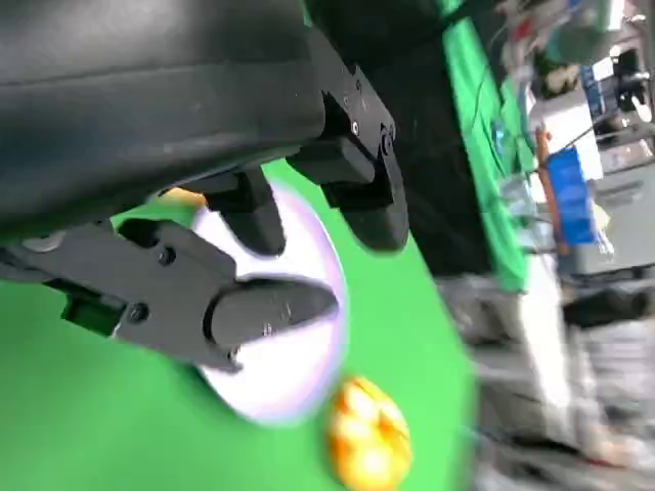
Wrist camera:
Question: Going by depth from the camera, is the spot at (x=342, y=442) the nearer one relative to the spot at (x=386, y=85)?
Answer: yes

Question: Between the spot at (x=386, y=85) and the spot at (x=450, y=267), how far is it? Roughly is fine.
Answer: 52 cm

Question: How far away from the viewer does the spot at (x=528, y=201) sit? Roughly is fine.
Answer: 97 cm

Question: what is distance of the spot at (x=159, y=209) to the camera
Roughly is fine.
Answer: 29 cm

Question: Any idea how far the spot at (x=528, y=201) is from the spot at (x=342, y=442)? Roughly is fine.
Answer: 81 cm

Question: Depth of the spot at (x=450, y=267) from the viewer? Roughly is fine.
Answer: 110 cm

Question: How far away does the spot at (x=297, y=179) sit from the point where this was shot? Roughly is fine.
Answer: 44 cm

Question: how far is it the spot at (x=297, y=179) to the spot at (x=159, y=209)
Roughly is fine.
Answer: 18 cm

